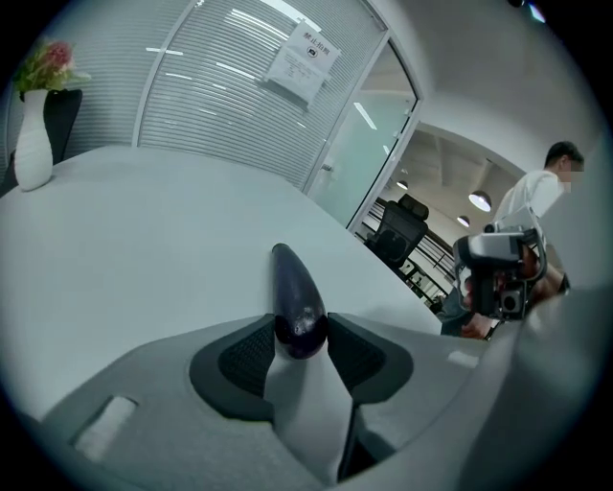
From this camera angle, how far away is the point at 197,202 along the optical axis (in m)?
0.242

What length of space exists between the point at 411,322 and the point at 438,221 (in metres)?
6.732

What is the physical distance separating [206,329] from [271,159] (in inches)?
37.91

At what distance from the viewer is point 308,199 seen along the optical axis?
2.074 feet

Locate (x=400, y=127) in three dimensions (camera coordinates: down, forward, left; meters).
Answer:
(-1.431, 1.288, -1.161)

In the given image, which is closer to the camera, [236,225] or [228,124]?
[236,225]

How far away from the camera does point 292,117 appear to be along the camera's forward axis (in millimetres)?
716

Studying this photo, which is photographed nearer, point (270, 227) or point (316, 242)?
point (270, 227)

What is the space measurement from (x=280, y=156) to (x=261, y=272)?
908mm

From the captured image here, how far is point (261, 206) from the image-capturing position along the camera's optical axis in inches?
13.86

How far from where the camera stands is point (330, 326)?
0.300 ft

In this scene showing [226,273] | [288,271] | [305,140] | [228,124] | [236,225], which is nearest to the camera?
[288,271]

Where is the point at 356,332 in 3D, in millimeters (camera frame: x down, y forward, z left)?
(48, 69, -28)

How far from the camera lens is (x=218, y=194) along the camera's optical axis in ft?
1.022

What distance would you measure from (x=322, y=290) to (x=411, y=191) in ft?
20.650

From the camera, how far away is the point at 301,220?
0.390 metres

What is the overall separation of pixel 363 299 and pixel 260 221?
0.799 feet

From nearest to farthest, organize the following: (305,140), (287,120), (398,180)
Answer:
(287,120), (305,140), (398,180)

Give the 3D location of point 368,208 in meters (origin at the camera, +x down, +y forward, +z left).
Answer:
(-0.453, 1.744, -0.800)

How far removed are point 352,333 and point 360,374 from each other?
0.080 feet

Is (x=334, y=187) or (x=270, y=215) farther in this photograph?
(x=334, y=187)

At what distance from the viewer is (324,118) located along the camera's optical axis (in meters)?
0.808

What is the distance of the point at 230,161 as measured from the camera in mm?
707
